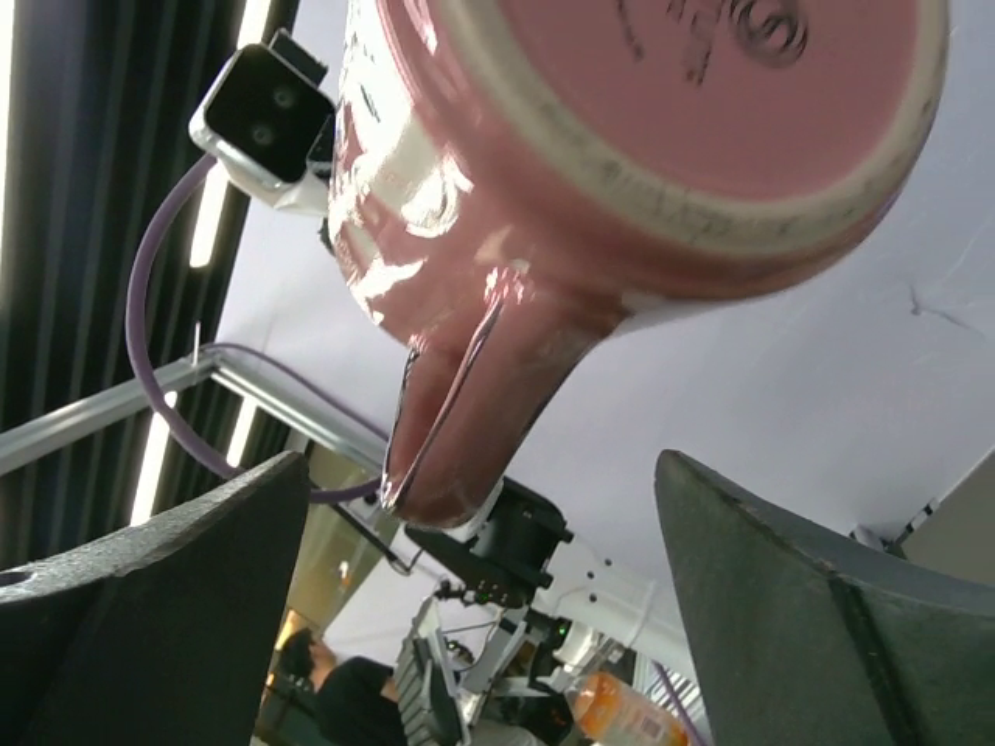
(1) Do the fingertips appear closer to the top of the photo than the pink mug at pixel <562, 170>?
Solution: No.
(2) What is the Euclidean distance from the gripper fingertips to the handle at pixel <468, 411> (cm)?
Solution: 4.7cm.
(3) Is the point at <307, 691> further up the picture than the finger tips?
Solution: No.
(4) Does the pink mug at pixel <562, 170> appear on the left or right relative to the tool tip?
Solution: Right.
